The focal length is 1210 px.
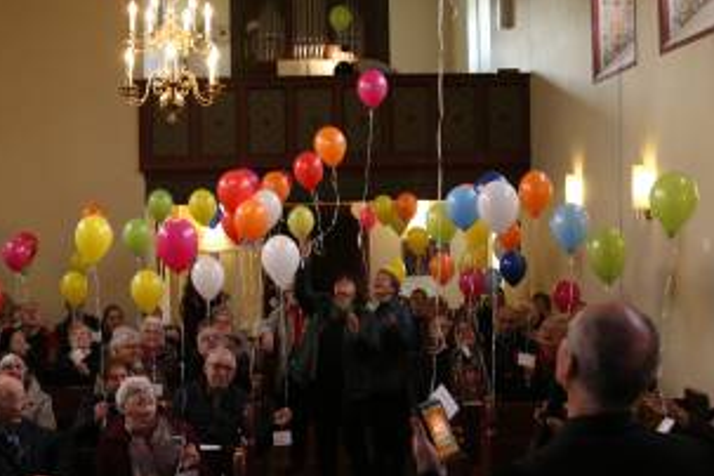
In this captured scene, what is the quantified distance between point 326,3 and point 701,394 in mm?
10509

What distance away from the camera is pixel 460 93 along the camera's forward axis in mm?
14843

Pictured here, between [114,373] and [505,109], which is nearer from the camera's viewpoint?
[114,373]

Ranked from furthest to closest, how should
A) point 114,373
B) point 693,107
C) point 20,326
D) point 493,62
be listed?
point 493,62 > point 20,326 > point 693,107 > point 114,373

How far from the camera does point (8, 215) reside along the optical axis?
1464 centimetres

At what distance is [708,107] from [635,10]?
213cm

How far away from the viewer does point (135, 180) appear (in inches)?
576

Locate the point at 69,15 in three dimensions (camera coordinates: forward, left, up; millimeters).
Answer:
(14668, 3540, 2743)

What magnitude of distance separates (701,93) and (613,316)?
7028 millimetres

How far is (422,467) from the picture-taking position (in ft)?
8.80

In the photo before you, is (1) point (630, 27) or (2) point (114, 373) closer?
(2) point (114, 373)

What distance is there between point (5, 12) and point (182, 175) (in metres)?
2.97

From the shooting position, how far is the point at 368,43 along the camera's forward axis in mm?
17997

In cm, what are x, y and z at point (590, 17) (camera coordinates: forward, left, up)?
(1190, -226, 215)

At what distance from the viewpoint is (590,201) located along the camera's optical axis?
12230 millimetres

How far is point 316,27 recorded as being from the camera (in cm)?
1784

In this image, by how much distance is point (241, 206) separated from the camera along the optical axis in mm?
10247

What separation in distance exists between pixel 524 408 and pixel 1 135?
8.44m

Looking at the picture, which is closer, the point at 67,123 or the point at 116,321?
the point at 116,321

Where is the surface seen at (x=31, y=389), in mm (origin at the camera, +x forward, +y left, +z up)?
(7840, 2141, -1001)

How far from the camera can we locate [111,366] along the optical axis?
7898 mm

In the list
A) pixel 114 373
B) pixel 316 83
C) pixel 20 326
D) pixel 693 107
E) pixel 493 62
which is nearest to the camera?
pixel 114 373

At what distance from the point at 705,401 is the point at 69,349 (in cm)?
557
